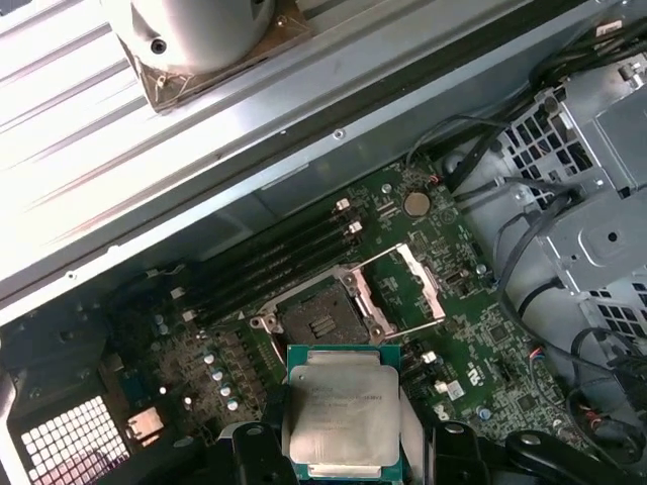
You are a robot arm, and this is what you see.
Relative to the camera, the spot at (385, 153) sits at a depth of 29.8 cm.
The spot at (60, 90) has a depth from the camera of 37.1 cm.
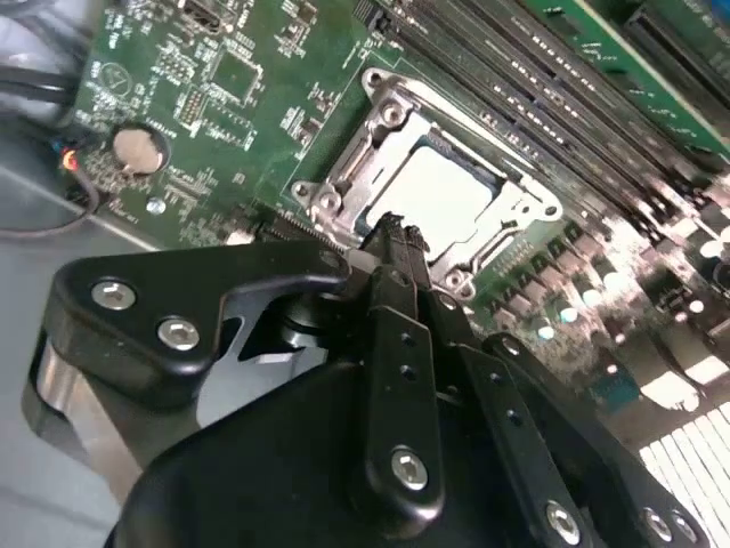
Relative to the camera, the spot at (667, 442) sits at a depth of 21.9 cm.
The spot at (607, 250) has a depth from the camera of 20.6 cm.
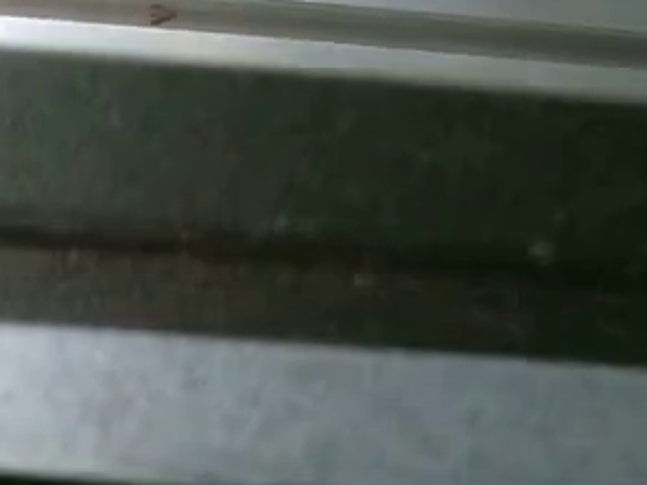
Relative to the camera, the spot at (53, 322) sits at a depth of 3.6 cm.
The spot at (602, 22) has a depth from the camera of 23.3 cm.
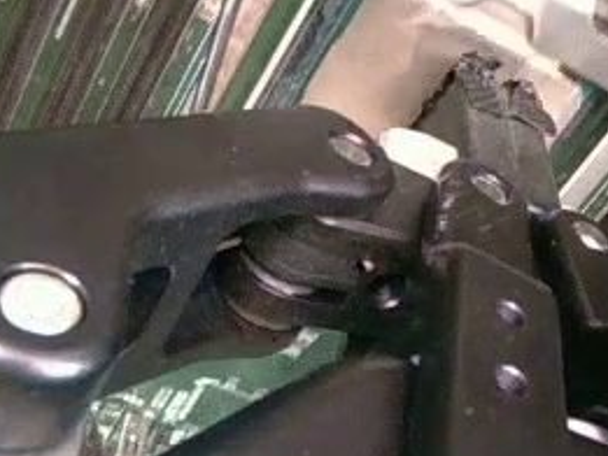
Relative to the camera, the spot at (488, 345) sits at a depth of 8.4 cm.
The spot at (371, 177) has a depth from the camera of 11.0 cm.
